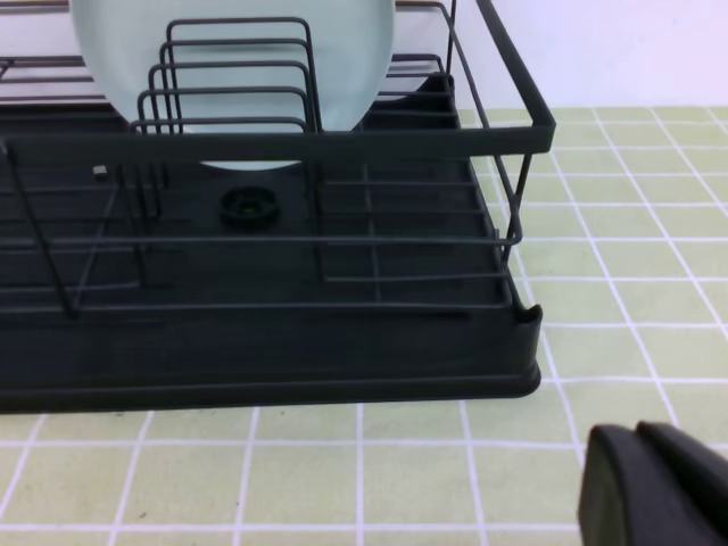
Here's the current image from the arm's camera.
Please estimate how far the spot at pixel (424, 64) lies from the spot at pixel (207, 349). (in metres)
approximately 0.301 m

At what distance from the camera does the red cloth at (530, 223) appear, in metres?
not in the image

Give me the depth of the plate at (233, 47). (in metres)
approximately 0.423 m

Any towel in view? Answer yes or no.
no

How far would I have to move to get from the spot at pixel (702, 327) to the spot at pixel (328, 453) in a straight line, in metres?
approximately 0.211 m

